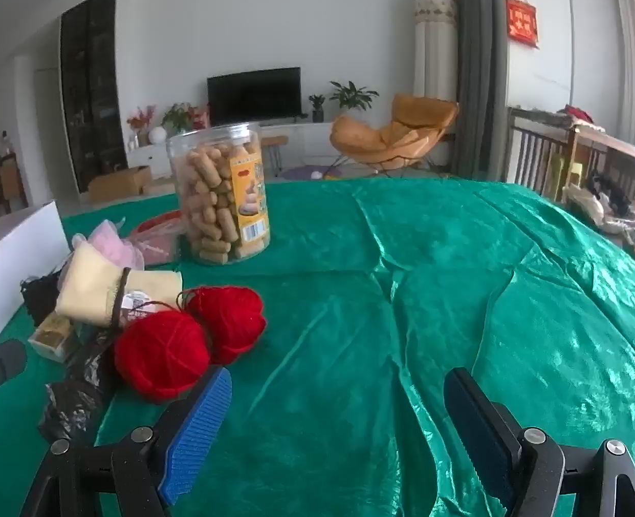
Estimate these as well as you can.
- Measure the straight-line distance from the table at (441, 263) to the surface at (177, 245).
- about 29.2 cm
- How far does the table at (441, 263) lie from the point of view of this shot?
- about 31.0 cm
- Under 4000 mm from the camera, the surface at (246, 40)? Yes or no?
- yes
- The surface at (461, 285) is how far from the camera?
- about 27.6 cm
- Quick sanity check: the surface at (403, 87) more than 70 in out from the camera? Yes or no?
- yes
